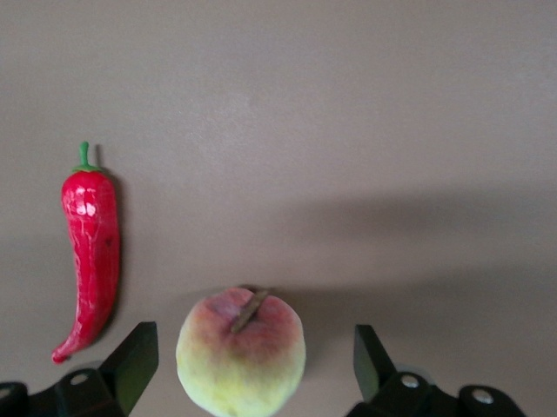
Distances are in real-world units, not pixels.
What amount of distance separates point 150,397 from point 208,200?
17.2cm

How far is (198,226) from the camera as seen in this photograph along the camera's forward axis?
24.8cm

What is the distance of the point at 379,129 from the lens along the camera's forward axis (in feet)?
0.729

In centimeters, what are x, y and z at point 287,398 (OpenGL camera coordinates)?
(0.4, -11.2, -19.9)

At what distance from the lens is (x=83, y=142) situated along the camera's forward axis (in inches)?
9.71

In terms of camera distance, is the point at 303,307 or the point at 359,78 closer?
the point at 359,78

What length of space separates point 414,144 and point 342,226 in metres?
0.072

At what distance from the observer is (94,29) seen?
0.241 meters

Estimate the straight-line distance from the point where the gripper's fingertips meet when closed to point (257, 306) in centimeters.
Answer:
5.6

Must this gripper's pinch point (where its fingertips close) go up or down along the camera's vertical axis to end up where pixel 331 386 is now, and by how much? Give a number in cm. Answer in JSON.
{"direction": "down", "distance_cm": 7.2}

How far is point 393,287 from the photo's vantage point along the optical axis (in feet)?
0.767

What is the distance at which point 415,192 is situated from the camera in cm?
22.4

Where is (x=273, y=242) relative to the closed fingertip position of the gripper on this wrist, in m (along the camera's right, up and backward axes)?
(0.006, 0.036, -0.078)

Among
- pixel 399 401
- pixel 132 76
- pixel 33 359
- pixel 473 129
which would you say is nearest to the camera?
pixel 399 401

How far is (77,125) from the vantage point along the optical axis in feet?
0.827

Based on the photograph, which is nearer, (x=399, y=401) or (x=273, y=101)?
(x=399, y=401)

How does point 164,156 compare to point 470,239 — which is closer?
point 470,239

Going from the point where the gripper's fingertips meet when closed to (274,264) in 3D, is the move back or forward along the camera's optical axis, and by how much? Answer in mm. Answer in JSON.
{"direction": "forward", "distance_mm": 80}

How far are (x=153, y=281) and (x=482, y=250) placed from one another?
23.7cm

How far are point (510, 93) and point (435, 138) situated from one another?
0.168 ft

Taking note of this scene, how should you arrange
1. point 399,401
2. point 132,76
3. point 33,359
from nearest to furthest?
point 399,401, point 132,76, point 33,359

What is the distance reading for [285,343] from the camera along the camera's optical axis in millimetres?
204

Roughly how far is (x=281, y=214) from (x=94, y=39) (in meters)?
0.186

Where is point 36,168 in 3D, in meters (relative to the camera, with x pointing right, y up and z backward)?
(-0.192, 0.032, -0.262)

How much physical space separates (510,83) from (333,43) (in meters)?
0.113

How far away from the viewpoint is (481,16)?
0.205 m

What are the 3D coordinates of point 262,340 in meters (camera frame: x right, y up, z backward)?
(-0.011, -0.076, -0.195)
